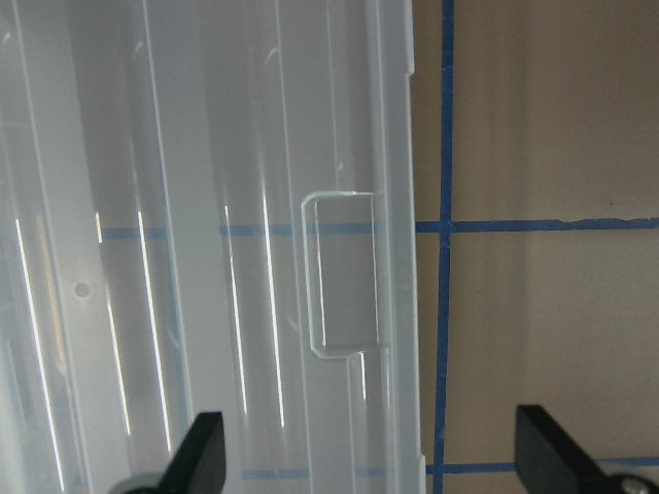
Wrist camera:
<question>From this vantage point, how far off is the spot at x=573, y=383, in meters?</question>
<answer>I'd estimate 0.456 m.</answer>
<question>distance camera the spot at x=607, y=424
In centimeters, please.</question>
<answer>Estimated at 46.5 cm.</answer>
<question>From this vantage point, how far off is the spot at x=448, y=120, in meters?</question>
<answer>I'd estimate 0.411 m.</answer>
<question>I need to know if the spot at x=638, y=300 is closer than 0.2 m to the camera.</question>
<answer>No.</answer>
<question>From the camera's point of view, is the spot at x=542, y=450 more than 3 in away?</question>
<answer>Yes.</answer>
